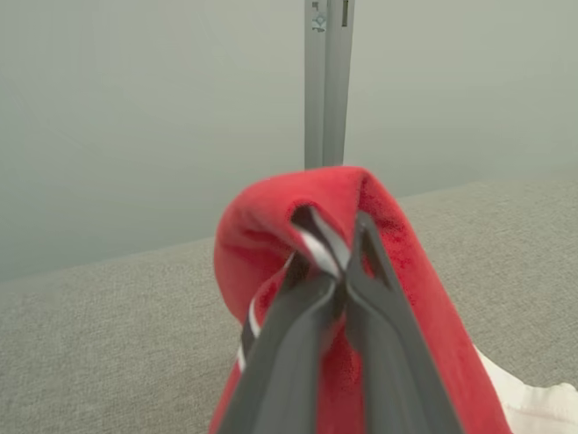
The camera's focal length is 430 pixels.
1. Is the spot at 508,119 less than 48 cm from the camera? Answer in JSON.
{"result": false}
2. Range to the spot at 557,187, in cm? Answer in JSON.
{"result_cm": 44.3}
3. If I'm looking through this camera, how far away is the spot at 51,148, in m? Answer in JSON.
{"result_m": 0.557}
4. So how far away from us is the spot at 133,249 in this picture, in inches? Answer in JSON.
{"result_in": 26.4}
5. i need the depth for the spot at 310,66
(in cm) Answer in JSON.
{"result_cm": 60.6}
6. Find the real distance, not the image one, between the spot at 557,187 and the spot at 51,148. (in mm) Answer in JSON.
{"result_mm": 604}
